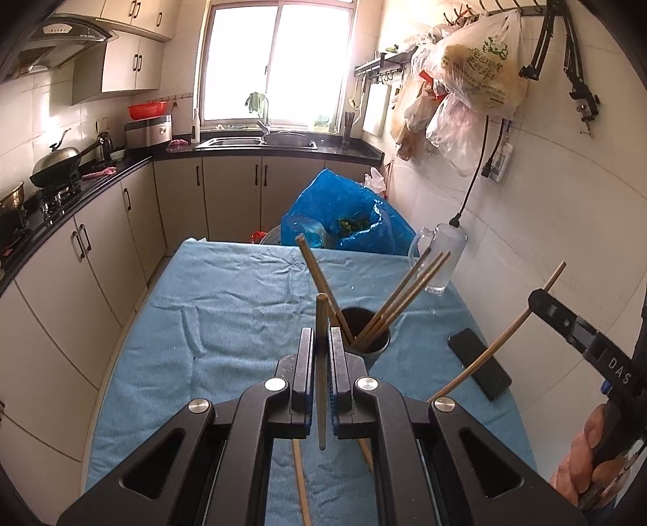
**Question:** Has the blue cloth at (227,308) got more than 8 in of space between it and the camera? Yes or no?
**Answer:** Yes.

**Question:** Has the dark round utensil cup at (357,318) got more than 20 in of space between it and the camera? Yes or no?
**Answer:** No.

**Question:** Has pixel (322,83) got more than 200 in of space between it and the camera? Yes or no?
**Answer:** No.

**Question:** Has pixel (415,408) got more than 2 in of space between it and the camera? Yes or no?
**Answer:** Yes.

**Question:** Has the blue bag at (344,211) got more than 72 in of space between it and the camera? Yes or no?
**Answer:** No.

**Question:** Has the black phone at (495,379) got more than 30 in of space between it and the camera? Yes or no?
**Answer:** No.

